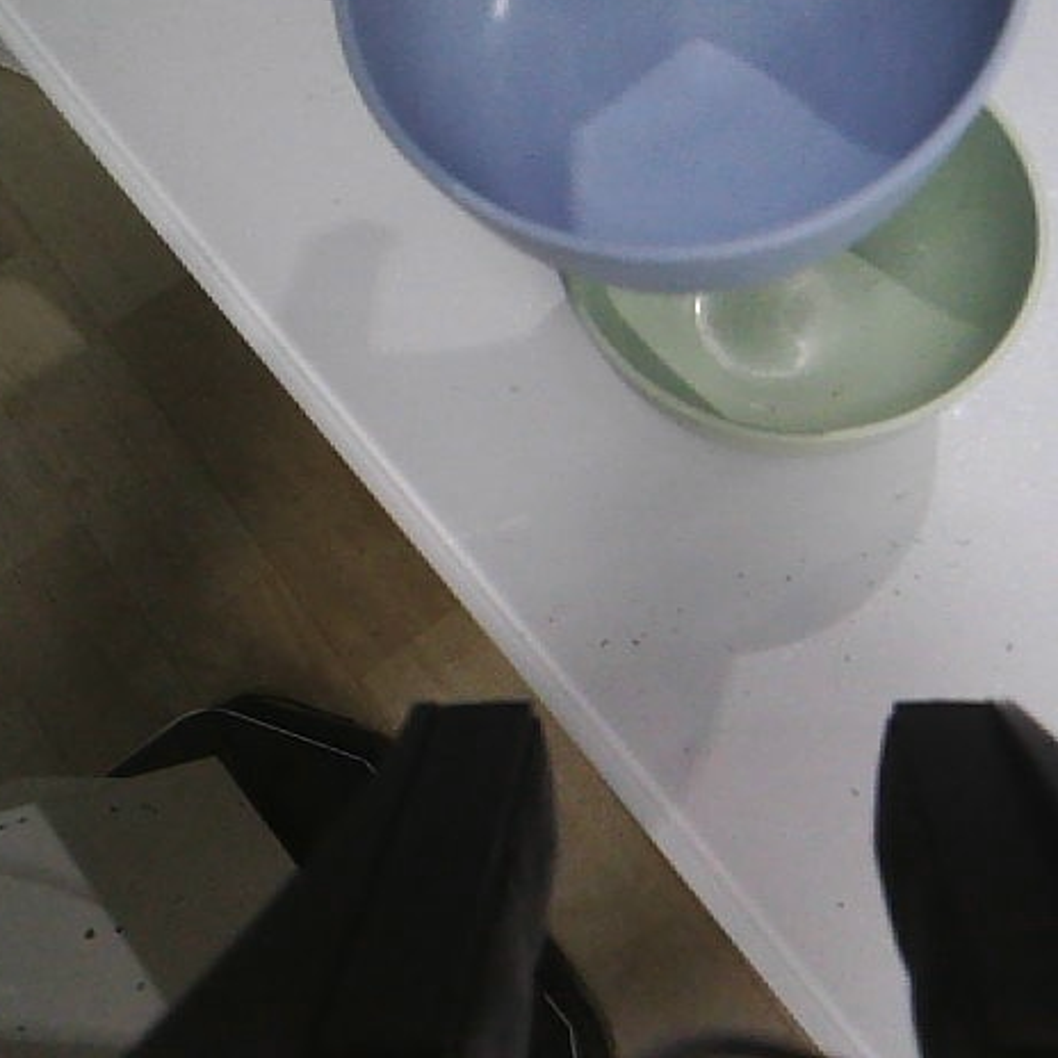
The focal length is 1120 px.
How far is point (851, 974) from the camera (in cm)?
29.4
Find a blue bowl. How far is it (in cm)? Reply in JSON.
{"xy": [657, 124], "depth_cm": 28.0}
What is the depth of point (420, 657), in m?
1.139
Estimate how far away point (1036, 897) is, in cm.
8.4
